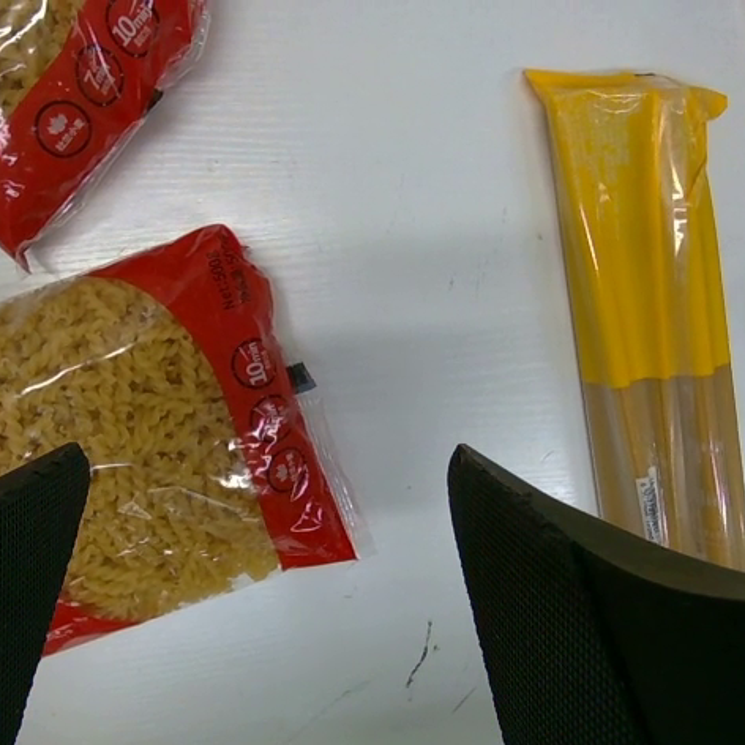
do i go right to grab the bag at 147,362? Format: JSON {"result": false}
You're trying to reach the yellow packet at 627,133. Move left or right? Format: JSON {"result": "right"}
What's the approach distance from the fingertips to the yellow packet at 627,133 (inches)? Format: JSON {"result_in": 7.3}
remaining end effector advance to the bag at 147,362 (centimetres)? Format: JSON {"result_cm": 9.2}
